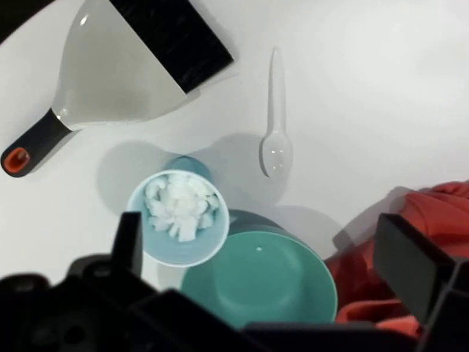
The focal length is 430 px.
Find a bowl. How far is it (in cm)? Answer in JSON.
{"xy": [267, 280], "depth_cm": 53.8}
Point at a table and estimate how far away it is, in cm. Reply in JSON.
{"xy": [385, 114], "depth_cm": 47.3}
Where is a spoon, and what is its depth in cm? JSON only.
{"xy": [277, 114], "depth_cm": 48.4}
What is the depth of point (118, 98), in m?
0.46
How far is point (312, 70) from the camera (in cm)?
46.8
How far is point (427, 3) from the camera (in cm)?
43.8
